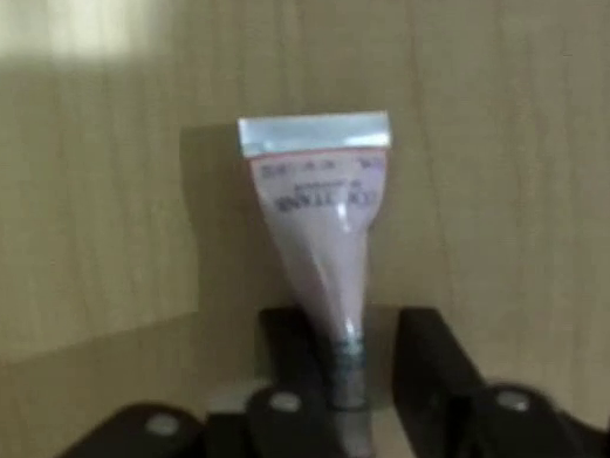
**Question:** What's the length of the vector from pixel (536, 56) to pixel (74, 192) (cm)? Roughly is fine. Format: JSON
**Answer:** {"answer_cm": 9}

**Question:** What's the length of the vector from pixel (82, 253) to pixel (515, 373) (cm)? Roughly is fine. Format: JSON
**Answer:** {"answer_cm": 9}

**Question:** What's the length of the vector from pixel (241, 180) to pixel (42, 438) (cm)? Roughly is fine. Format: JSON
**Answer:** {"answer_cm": 7}

